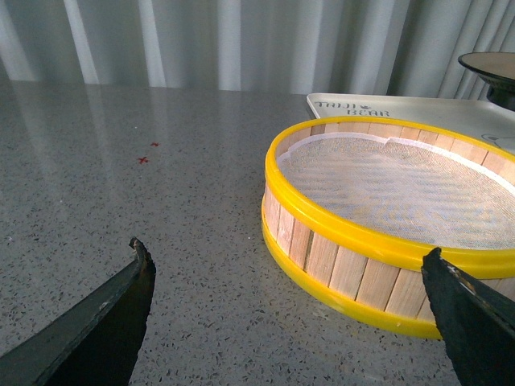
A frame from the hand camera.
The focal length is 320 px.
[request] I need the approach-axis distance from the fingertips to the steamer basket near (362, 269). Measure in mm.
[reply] 64 mm.
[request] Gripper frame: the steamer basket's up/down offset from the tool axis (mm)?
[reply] Down by 65 mm.
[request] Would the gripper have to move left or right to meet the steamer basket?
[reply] Right.
